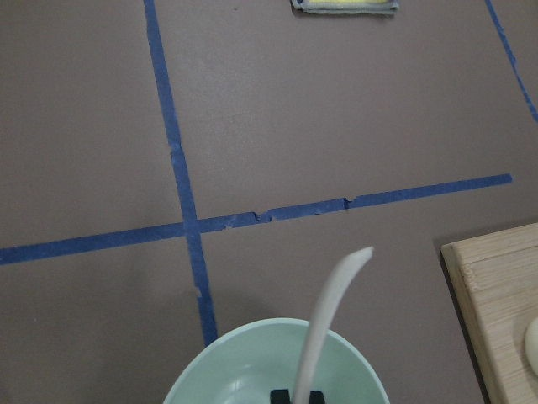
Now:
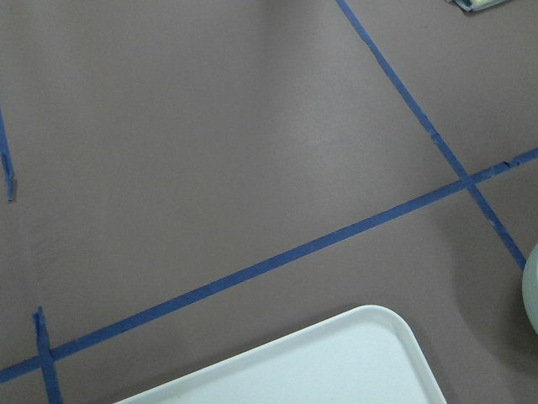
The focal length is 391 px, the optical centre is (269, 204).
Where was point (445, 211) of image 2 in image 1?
[139, 262]
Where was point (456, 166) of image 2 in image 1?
[187, 202]
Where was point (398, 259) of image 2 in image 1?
[33, 318]
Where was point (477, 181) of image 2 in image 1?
[204, 229]
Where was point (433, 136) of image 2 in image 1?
[174, 154]
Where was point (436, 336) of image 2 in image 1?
out of view
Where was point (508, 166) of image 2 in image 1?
[257, 219]
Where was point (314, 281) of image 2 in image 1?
out of view
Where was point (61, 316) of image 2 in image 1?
out of view
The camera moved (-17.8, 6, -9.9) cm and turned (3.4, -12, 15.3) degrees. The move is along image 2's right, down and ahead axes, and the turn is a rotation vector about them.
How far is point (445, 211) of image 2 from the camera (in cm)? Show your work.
Match in image 1: (139, 262)
Lens distortion: small
Corrected for the turn = (139, 262) rotated by (-3.4, 12, -15.3) degrees = (245, 304)
Shift in x = 245 - 445 = -200 px
Pixels from centre = 245 - 269 = -24 px
Depth = (focal length · move right - pixels from centre · move ahead) / shift = (391 · (-17.8) - (-24) · (-9.9)) / (-200) = (-6959.8 - 237.6) / (-200) = -7197.4 / (-200) = 36.0 cm
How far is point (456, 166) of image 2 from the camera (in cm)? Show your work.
Match in image 1: (187, 202)
Lens distortion: small
Corrected for the turn = (187, 202) rotated by (-3.4, 12, -15.3) degrees = (274, 235)
Shift in x = 274 - 456 = -182 px
Pixels from centre = 274 - 269 = 5 px
Depth = (focal length · move right - pixels from centre · move ahead) / shift = (391 · (-17.8) - 5 · (-9.9)) / (-182) = (-6959.8 - (-49.5)) / (-182) = -6910.3 / (-182) = 38.0 cm
